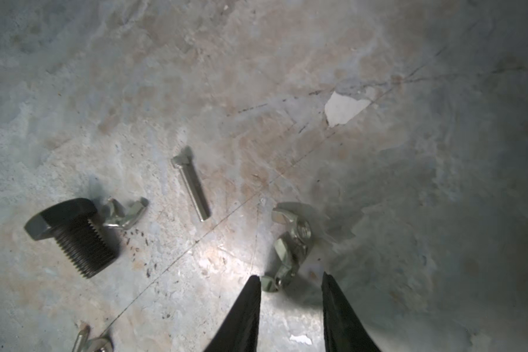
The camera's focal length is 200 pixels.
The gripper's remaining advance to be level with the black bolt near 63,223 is 0.8 in.
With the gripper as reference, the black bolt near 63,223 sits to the left.
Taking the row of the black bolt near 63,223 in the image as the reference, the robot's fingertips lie below it.
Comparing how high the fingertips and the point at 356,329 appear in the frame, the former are higher.
